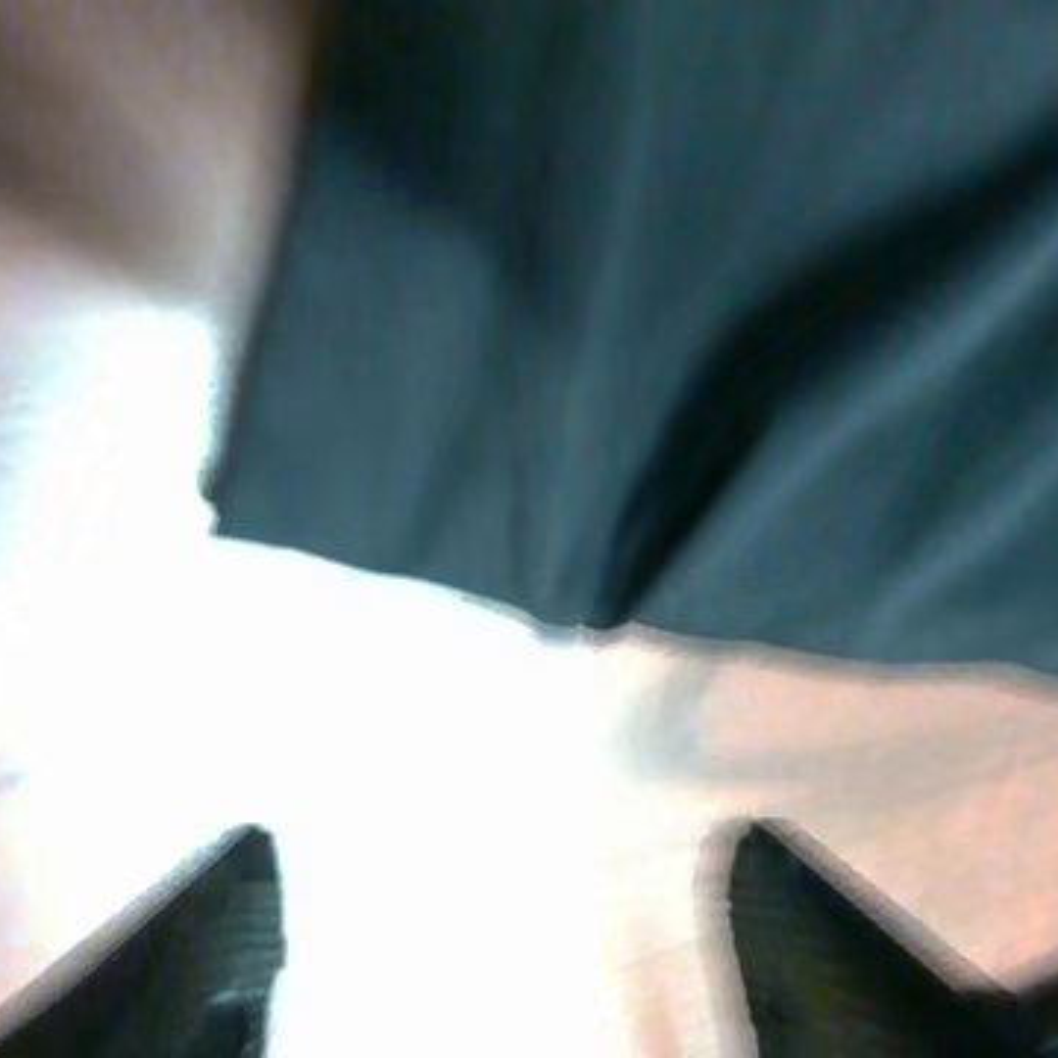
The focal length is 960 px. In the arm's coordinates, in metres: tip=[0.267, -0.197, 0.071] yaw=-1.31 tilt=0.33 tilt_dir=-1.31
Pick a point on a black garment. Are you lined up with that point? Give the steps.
Black garment: pixel (797, 307)
Spot straight below the gripper: (348, 523)
Error right in the picture ≈ 0.084 m
Error up in the picture ≈ 0.032 m
Picture right, in the arm's axes = (cos(yaw), sin(yaw)) = (cos(-1.31), sin(-1.31)) = (0.258, -0.966)
Picture up, in the arm's axes = (-sin(yaw), cos(yaw)) = (0.966, 0.258)
Move = error right × picture right + error up × picture up = 0.084 × (0.258, -0.966) + 0.032 × (0.966, 0.258) = (0.053, -0.073) m
Target = tip + move = (0.267, -0.197) + (0.053, -0.073) = (0.320, -0.270) m
Length of the move = √(0.053² + (-0.073)²) = 0.090 m
Lined up (within 0.02 m)? 0.090 ≥ 0.02, so no
